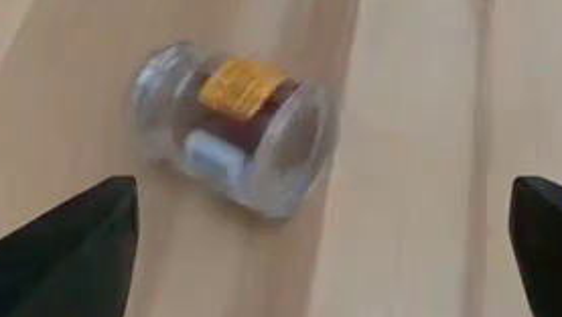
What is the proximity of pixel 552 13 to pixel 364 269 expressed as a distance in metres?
0.109

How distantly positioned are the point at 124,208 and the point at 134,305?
0.379 ft

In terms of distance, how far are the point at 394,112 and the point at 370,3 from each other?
4.8 centimetres

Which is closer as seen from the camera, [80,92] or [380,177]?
[380,177]

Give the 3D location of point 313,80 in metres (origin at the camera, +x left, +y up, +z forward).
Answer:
(-0.011, 0.027, 0.228)

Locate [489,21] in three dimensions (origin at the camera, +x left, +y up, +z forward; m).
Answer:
(-0.072, 0.047, 0.225)

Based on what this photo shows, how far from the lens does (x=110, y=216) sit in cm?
8.9

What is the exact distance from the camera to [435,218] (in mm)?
198

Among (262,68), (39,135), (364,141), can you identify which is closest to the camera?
(262,68)

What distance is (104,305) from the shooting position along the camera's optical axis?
91 millimetres

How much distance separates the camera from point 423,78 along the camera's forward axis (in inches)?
8.66

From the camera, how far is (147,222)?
0.215m

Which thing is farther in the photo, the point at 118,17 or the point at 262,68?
the point at 118,17

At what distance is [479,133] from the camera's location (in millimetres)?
207

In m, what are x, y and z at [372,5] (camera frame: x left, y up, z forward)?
(-0.033, 0.056, 0.238)

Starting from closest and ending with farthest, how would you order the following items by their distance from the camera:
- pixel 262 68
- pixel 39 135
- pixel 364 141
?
pixel 262 68 < pixel 364 141 < pixel 39 135

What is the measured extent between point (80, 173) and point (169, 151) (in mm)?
47

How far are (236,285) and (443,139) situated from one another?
3.07 inches

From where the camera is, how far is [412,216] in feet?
0.654

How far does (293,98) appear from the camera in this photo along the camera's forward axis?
183 mm

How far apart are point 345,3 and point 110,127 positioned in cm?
9.7

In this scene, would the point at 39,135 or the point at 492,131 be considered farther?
the point at 39,135

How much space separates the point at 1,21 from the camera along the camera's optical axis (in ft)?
0.893
